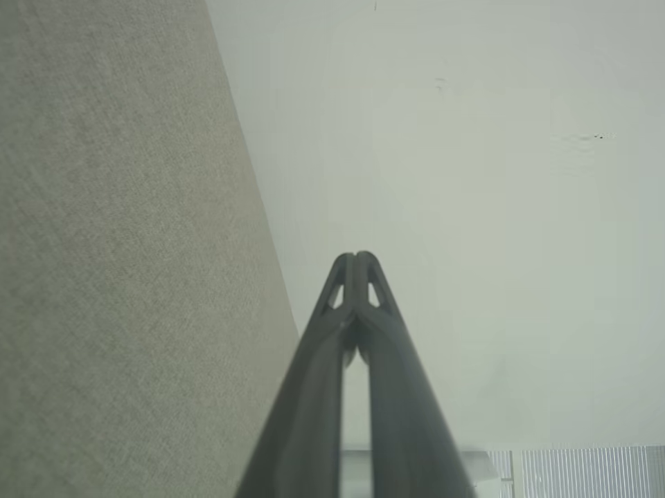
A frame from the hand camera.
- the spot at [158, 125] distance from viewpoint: 23cm.
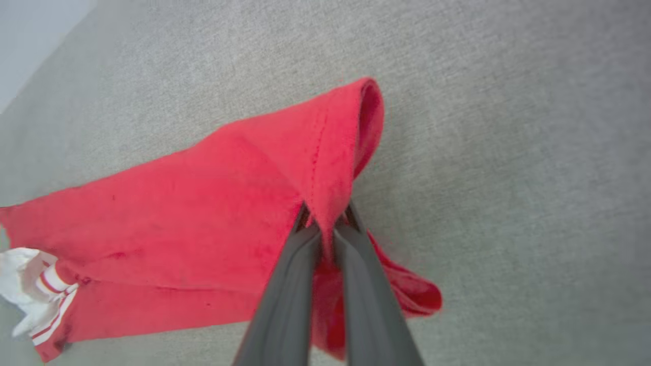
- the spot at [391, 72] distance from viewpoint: 14cm.
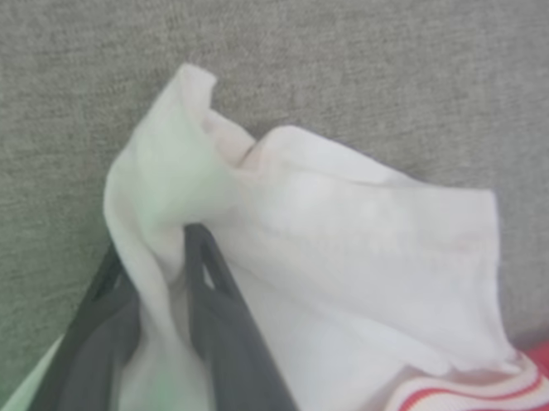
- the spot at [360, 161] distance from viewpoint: 11cm.
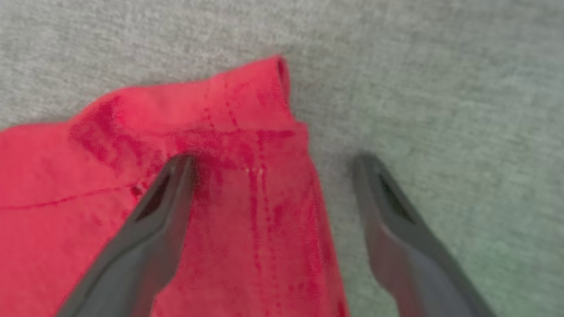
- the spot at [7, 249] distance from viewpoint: 11cm.
